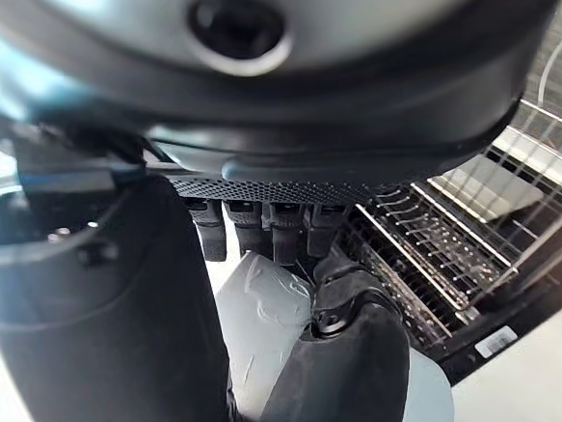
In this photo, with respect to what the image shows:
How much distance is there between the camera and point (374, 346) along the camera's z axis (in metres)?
0.098

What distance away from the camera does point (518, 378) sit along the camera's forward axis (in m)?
0.273

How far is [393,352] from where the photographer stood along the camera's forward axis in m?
0.099

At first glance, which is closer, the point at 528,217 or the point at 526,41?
the point at 526,41

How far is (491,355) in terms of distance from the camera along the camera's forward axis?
0.292 meters

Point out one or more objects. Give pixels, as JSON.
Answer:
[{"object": "dish", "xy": [260, 323]}]

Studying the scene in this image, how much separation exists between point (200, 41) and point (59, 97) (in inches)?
1.02

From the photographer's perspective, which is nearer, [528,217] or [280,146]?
[280,146]

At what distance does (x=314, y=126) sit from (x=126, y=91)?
34 millimetres

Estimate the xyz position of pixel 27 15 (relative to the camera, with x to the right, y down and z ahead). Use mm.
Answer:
(-37, -28, 42)

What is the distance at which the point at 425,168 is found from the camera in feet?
0.221

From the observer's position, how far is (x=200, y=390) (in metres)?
0.064

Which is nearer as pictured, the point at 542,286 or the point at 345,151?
the point at 345,151

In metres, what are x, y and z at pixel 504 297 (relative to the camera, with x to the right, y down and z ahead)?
(0.262, 0.102, 0.337)

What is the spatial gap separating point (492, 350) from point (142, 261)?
1.210 ft

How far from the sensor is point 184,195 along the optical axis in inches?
3.54

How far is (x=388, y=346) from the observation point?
9.9 centimetres

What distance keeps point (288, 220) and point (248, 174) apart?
0.077 m
